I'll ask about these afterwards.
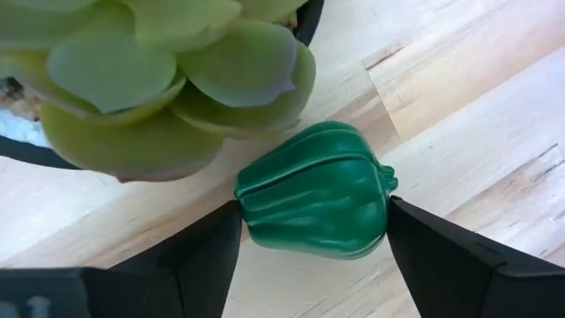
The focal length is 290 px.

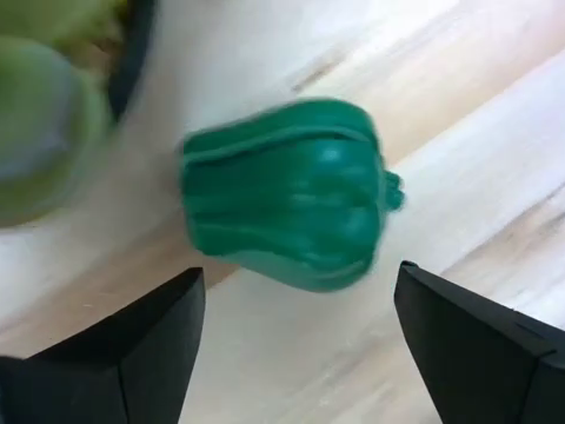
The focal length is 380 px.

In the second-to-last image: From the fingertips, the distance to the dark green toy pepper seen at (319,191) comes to 2cm.
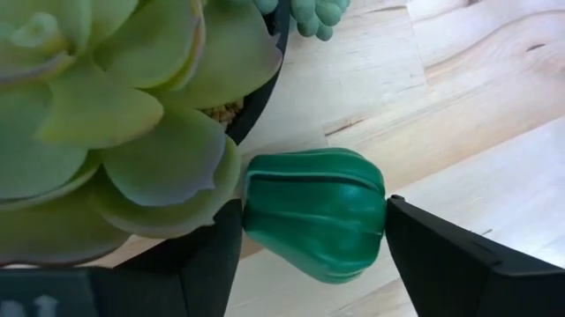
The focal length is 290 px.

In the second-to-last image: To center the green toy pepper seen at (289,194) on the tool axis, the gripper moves 0cm to the left and 3cm up.
